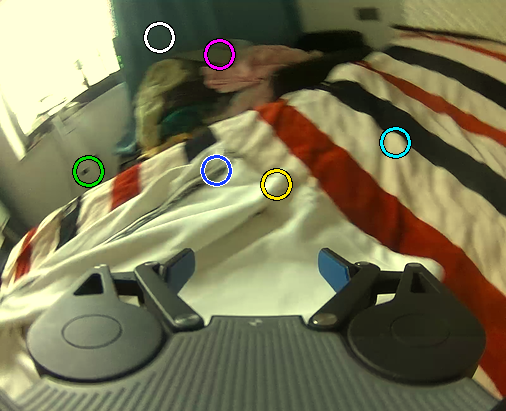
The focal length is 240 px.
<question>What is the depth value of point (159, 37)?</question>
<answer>126.1 cm</answer>
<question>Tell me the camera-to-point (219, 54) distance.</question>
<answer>130.4 cm</answer>
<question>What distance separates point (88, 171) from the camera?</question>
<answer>140.8 cm</answer>
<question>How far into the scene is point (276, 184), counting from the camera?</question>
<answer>34.8 cm</answer>
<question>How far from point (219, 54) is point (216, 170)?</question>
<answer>123.9 cm</answer>
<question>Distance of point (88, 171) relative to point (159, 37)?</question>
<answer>109.0 cm</answer>
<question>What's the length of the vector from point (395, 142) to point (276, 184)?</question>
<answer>24.9 cm</answer>
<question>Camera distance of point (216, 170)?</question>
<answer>45.4 cm</answer>
